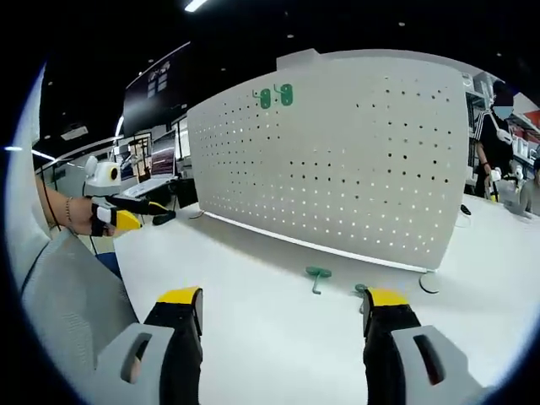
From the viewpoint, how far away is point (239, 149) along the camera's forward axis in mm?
404

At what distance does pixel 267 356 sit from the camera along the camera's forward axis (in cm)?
15.9

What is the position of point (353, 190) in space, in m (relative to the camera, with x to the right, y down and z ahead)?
(0.125, -0.030, 0.289)

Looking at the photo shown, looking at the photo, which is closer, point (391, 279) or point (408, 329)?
point (408, 329)

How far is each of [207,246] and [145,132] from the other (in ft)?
17.31

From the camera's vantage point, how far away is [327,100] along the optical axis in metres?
0.26

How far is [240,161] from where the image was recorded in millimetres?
415

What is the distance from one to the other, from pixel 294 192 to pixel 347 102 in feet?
0.66

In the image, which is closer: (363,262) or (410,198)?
(410,198)

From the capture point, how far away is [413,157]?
210 millimetres

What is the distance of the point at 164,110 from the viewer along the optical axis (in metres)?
0.60

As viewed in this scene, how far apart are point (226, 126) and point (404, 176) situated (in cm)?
40.5

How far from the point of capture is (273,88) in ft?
0.98

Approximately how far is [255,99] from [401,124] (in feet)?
0.95

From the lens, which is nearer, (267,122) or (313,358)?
(313,358)

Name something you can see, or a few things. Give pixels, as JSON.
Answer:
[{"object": "person", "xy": [496, 135]}]

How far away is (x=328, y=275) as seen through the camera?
28.5 centimetres

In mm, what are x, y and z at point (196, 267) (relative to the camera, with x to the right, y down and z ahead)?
(-176, 125, 330)
